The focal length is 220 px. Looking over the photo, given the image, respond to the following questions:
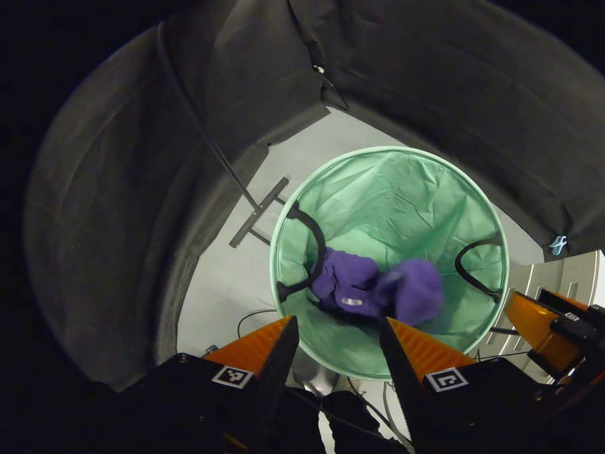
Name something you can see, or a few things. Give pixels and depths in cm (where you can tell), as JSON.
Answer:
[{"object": "purple garment", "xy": [379, 292]}, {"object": "green laundry hamper", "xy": [385, 180], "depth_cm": 38.1}]

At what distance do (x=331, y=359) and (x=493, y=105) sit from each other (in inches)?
36.98

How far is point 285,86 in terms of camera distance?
667 millimetres

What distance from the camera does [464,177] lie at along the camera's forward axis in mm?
283

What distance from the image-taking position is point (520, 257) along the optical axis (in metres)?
0.607

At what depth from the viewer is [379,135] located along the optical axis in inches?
33.86

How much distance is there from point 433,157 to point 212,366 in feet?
1.300

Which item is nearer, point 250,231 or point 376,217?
point 376,217

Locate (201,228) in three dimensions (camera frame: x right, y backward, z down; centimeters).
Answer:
(-38.6, -75.8, 0.3)

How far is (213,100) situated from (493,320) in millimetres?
895

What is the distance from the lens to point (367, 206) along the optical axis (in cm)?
47.5

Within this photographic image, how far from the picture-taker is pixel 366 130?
87.0 cm

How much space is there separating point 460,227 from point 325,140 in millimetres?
710

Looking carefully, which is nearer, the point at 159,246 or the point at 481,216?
the point at 481,216

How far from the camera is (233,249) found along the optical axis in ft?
2.450

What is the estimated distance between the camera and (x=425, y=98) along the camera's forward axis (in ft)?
1.952

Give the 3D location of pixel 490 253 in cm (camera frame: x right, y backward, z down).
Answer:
(31.4, -26.0, 5.0)

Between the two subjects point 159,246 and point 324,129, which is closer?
point 159,246
